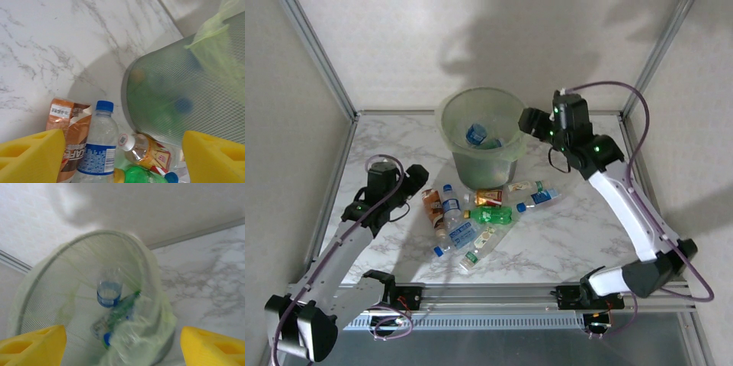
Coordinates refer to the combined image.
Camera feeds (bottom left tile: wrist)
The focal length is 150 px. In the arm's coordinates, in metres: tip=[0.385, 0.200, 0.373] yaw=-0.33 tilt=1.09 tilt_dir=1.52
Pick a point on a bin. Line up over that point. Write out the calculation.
Bin: at (46, 259)
Where the gripper would land: (194, 364)
Gap right in the picture ≈ -0.217 m
Gap up in the picture ≈ 0.186 m
Picture right, in the arm's axes = (cos(yaw), sin(yaw)) = (cos(-0.33), sin(-0.33)) = (0.946, -0.324)
Picture up, in the arm's axes = (-sin(yaw), cos(yaw)) = (0.324, 0.946)
Move = gap right × picture right + gap up × picture up = -0.217 × (0.946, -0.324) + 0.186 × (0.324, 0.946) = (-0.145, 0.246) m
New position = tip + move = (0.385, 0.200) + (-0.145, 0.246) = (0.240, 0.446) m
Length of the move = √((-0.145)² + 0.246²) = 0.286 m
Lined up before the move (within 0.02 m)? 0.286 ≥ 0.02, so no
